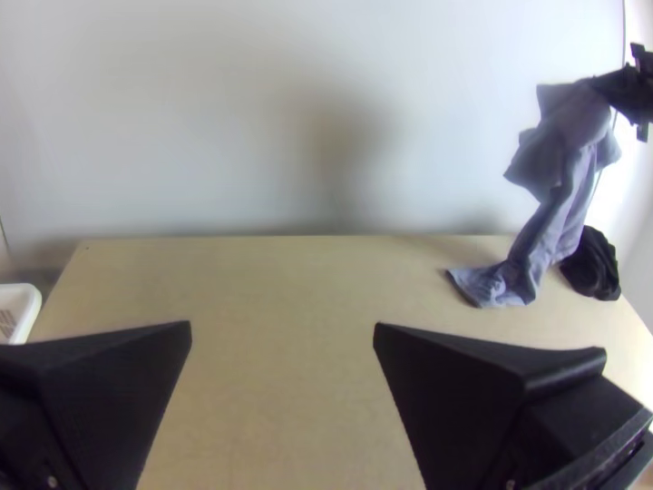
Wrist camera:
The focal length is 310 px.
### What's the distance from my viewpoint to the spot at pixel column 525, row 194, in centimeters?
76.7

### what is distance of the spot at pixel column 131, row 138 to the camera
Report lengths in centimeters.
47.1

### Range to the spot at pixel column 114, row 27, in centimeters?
34.6

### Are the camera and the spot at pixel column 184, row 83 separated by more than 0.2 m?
yes

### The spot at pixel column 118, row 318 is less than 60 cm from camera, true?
yes

